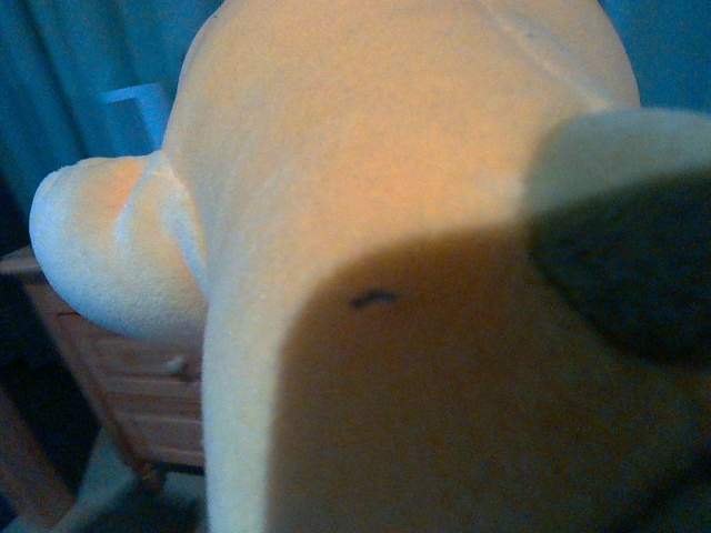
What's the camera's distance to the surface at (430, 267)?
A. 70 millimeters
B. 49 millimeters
A
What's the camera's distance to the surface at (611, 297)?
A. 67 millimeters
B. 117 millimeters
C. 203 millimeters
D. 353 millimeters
A
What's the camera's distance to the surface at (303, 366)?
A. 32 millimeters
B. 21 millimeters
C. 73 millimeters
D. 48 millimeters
C
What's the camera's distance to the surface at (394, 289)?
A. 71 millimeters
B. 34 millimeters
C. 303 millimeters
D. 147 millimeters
A
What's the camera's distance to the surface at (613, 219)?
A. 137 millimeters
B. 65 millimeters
B
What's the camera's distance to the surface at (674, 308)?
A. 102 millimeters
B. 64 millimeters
B
